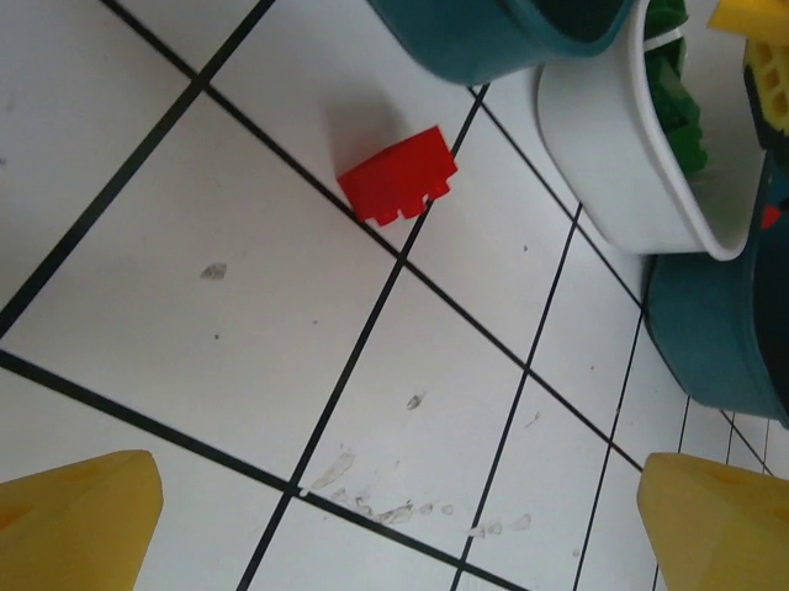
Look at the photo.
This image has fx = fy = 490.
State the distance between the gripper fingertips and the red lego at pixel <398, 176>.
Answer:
Approximately 11 cm
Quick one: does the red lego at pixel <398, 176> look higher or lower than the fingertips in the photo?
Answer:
Higher
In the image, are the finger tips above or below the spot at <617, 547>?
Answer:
Above
